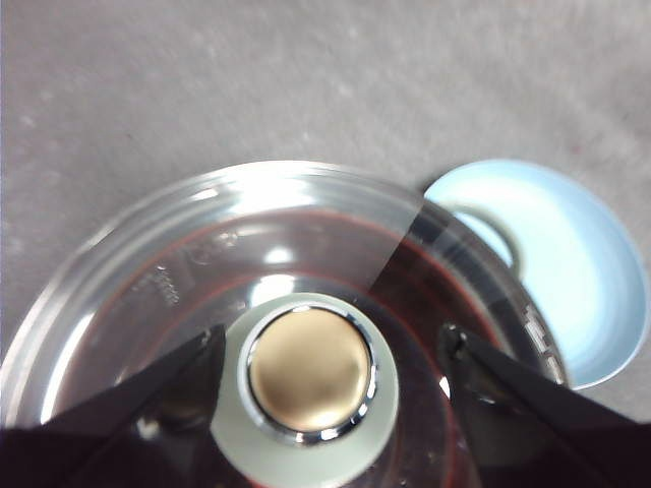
does the spot at pixel (x=70, y=392) sit closer to the lens than the knob located at (x=308, y=378) does
(yes/no) No
What's the camera depth reading for the spot at pixel (x=70, y=237)? Answer in a sentence. I'd say 36.9 cm.
What is the distance between the camera and the spot at pixel (x=508, y=295)? Tell me briefly. 23.9 cm, roughly.
